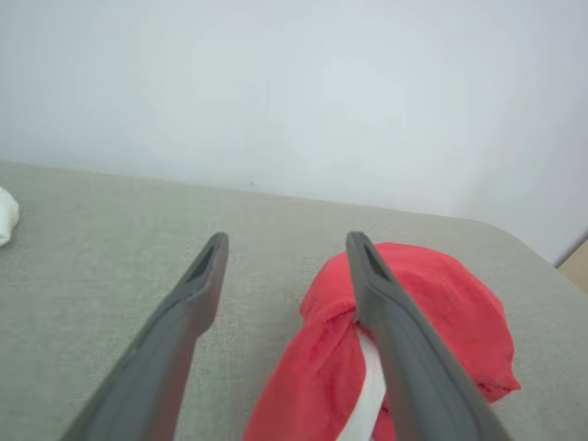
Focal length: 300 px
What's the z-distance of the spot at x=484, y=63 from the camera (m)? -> 0.607 m
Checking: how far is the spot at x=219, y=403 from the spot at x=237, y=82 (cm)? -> 47.2 cm
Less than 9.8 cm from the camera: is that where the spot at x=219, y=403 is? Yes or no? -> No
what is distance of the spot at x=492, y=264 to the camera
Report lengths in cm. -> 47.0 cm
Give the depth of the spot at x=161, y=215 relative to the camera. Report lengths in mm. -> 302 mm
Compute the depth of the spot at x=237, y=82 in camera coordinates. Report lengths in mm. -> 498 mm
